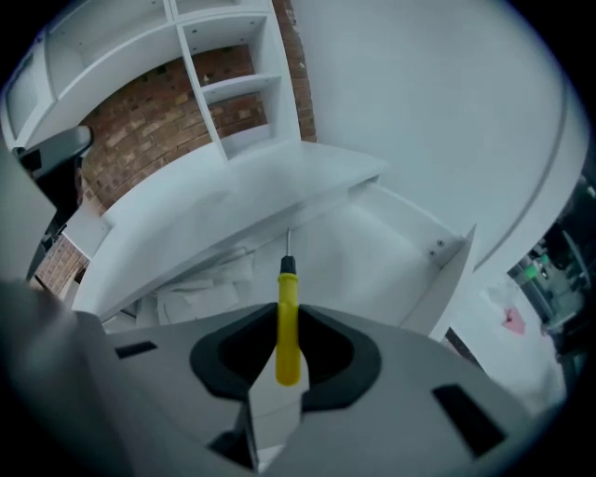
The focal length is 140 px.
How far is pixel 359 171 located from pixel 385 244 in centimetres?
15.3

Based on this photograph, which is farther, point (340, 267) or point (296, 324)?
point (340, 267)

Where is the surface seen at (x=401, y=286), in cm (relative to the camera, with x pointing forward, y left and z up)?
(20.5, -19.2, -8.5)

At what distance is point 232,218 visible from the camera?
199 millimetres

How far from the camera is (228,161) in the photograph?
15.99 inches

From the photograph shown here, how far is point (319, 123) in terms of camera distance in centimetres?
65.1

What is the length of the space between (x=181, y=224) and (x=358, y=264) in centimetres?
34.1

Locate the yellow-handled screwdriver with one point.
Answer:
(286, 321)

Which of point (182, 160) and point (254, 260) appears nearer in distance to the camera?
point (254, 260)

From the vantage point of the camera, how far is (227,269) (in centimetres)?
25.8

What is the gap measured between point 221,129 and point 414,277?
2.888 feet

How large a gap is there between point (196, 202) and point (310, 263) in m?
0.28

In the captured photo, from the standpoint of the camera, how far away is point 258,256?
283 millimetres

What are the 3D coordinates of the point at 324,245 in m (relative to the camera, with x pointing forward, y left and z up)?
(0.281, -0.064, -0.015)

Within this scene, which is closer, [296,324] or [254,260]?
[296,324]

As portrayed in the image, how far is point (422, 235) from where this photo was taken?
0.702 feet

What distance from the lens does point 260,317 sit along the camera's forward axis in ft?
0.27

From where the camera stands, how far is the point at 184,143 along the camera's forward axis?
480mm
